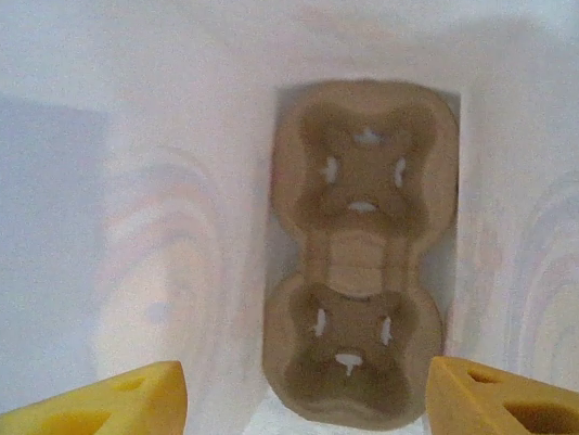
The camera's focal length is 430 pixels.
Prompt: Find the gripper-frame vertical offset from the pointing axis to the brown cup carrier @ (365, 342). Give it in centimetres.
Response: Down: 13.4 centimetres.

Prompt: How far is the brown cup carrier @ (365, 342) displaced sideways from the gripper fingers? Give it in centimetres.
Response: Right: 4.6 centimetres.

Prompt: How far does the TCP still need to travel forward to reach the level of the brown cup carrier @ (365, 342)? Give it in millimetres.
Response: Approx. 164 millimetres.

